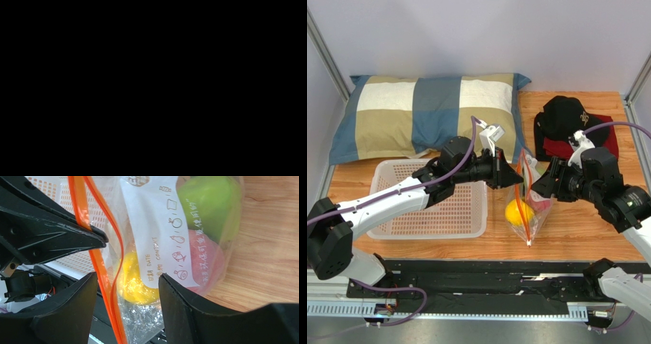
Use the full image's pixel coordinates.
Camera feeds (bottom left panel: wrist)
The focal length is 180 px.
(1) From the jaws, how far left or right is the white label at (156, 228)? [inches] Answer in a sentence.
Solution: To line the gripper up with the white label at (156, 228), it needs to move 1.1 inches to the right.
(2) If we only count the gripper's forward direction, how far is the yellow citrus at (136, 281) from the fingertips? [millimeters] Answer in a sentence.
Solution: Along the gripper's pointing direction, the yellow citrus at (136, 281) lies ahead of the fingertips by 18 millimeters.
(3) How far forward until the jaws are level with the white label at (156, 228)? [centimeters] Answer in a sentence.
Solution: Along the gripper's pointing direction, the white label at (156, 228) lies ahead of the fingertips by 4.3 centimeters.
